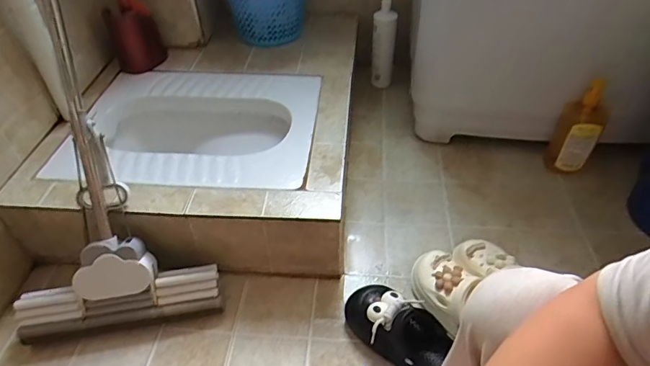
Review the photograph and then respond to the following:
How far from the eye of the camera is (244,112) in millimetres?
1159

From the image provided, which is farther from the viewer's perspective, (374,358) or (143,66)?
(143,66)

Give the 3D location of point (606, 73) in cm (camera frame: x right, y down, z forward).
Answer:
(58.0, -22.5, 90.8)

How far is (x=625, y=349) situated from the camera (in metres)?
0.29

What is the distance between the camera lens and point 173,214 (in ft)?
2.79

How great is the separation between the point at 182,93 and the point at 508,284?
1.00 m

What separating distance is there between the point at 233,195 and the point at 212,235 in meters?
0.09

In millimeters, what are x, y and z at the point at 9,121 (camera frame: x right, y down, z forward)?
(-667, -130, 933)

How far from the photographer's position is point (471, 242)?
3.058ft

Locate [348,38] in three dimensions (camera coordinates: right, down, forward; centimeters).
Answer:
(7.6, -47.1, 143.6)

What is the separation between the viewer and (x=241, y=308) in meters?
0.91

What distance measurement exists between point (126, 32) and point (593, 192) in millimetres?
1274

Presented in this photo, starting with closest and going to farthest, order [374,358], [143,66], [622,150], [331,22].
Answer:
[374,358] → [622,150] → [143,66] → [331,22]

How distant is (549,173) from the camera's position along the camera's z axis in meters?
1.08

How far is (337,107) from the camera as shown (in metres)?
1.07

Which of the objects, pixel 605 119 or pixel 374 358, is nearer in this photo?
pixel 374 358

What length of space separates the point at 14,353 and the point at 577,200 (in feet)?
4.06

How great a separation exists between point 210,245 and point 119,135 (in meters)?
0.49

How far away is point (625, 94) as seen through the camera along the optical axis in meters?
0.92

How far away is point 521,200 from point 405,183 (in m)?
0.28

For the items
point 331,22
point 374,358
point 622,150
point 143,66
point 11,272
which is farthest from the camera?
point 331,22

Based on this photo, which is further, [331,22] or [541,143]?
[331,22]

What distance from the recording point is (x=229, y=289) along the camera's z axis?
3.047ft
